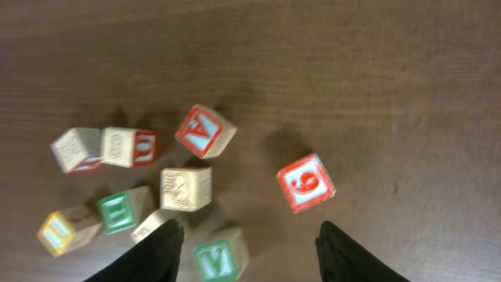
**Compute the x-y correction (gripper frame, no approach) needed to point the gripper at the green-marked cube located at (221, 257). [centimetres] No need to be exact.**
left 2, down 8

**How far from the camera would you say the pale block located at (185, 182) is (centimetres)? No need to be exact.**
19

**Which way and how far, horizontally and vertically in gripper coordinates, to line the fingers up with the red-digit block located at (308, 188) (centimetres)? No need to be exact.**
right 4, down 3

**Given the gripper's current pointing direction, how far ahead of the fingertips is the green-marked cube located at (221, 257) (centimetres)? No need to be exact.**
6

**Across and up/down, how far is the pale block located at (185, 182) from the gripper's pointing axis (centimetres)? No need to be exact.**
left 5, down 4

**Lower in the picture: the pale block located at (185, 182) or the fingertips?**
the fingertips

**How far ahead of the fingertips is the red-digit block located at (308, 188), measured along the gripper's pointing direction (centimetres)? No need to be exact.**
7

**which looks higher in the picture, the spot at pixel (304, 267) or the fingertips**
the fingertips

